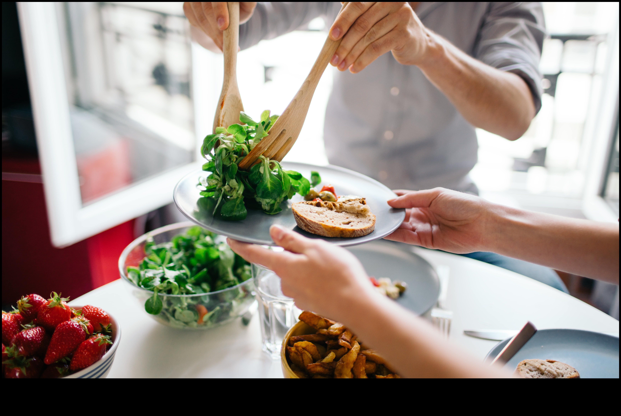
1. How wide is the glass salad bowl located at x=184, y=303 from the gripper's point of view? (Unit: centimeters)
Around 19.4 centimeters across.
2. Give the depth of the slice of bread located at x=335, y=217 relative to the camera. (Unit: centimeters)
The slice of bread located at x=335, y=217 sits about 68.6 centimeters away.
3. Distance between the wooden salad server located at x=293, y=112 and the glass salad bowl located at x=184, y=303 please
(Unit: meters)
approx 0.296 meters
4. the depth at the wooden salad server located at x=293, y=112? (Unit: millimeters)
I'd say 698 millimeters.
